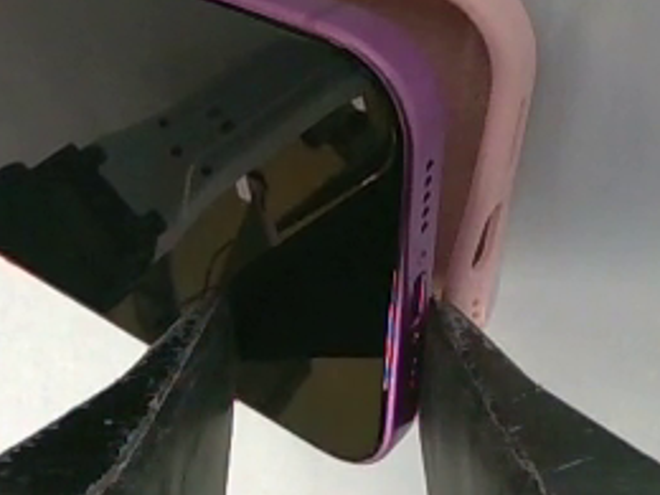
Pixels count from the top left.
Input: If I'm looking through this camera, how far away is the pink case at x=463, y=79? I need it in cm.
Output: 14 centimeters from the camera.
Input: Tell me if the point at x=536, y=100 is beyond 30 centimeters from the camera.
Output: nope
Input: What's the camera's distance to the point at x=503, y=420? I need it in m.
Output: It's about 0.10 meters away.
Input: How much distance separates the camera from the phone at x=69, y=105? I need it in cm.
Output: Close to 16 centimeters.
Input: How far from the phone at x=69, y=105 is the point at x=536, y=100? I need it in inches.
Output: About 3 inches, straight-line.
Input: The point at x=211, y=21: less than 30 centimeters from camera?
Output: yep
